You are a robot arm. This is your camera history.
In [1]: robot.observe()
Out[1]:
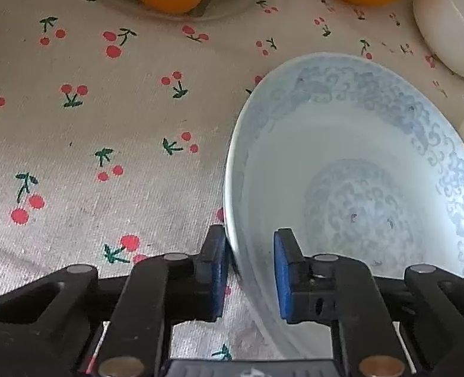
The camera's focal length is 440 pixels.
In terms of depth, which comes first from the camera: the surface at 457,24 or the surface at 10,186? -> The surface at 10,186
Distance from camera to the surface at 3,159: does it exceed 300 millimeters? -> No
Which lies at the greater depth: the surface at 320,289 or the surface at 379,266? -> The surface at 379,266
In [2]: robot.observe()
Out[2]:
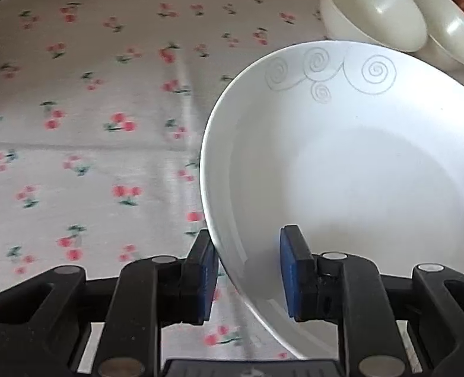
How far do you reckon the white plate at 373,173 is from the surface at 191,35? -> Around 174 millimeters
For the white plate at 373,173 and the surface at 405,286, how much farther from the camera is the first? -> Around 95 millimeters
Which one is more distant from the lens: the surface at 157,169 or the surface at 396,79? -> The surface at 157,169
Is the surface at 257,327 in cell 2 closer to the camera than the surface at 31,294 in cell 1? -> No
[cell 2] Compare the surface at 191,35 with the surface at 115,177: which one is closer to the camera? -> The surface at 115,177
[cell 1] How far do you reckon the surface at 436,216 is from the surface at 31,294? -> Around 207 millimeters
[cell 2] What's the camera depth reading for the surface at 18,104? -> Around 229 millimeters
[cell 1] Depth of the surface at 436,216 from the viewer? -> Around 224 millimeters
